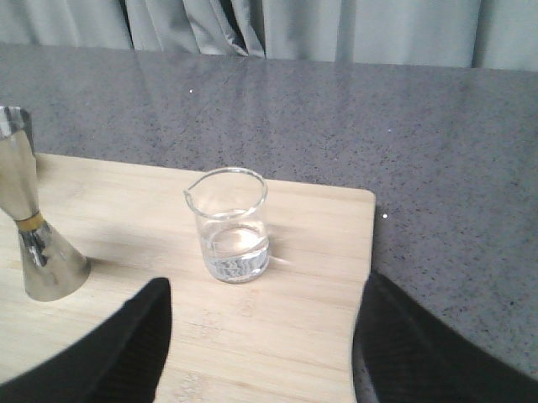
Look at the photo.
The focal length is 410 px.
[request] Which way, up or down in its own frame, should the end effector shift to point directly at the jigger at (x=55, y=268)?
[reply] In the gripper frame, the vertical direction toward the jigger at (x=55, y=268) is down.
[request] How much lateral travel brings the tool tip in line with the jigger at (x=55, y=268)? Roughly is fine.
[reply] For the jigger at (x=55, y=268): 0.13 metres to the left.
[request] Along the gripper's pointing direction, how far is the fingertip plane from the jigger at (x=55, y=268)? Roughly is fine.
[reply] Approx. 0.13 metres.
